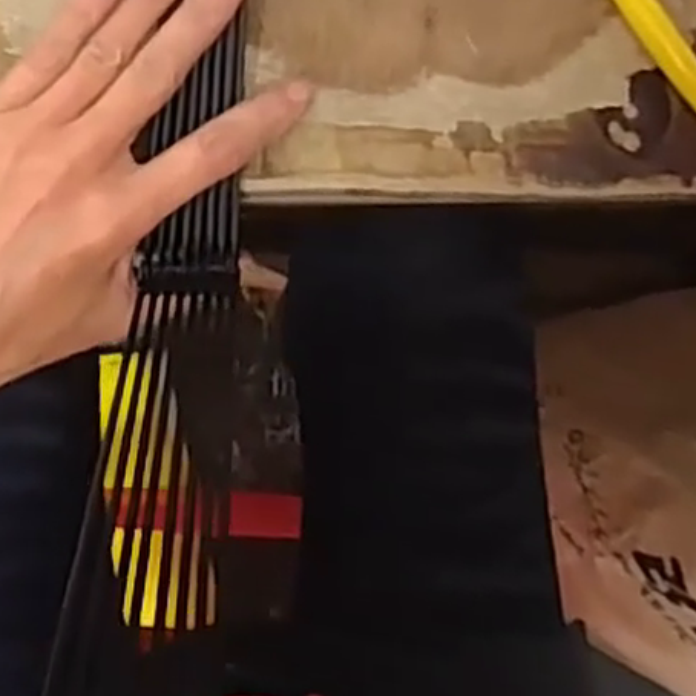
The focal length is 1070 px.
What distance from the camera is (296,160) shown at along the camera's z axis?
39.2 centimetres

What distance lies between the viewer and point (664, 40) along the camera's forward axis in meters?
0.411

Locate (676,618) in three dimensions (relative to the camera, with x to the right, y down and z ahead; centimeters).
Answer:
(22.5, 18.3, 80.3)

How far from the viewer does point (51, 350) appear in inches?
14.80

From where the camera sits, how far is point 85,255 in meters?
0.350

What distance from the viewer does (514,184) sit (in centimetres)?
41.2

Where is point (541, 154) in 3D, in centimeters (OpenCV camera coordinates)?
(7.3, -7.5, 41.4)

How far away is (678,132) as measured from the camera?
16.55 inches

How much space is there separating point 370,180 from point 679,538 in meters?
0.432

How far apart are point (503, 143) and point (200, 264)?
0.125 meters

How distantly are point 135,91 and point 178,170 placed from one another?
3.1 centimetres

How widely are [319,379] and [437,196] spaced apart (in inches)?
6.58

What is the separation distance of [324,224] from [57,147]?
0.208 meters

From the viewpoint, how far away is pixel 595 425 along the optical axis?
0.830 meters

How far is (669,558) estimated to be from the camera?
2.462ft

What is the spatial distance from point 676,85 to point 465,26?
85 millimetres

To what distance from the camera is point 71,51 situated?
346mm

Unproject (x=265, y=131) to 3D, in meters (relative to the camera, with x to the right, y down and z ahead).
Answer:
(-0.029, -0.078, 0.374)
